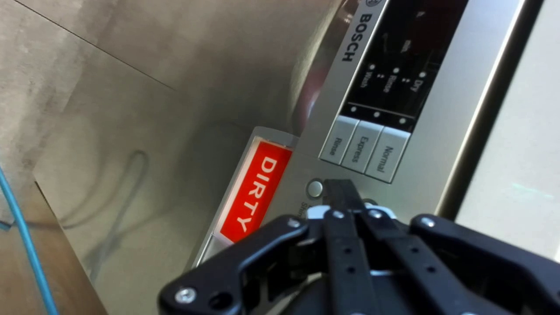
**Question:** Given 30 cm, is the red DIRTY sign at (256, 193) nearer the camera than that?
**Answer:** yes

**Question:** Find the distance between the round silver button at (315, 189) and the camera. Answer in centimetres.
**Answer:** 19.5 cm

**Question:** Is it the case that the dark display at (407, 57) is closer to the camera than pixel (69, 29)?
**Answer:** yes

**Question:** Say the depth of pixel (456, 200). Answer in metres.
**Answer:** 0.159 m

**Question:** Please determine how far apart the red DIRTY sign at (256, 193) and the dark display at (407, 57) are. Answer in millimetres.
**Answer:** 133 mm

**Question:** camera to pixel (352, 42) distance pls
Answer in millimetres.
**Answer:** 212 mm

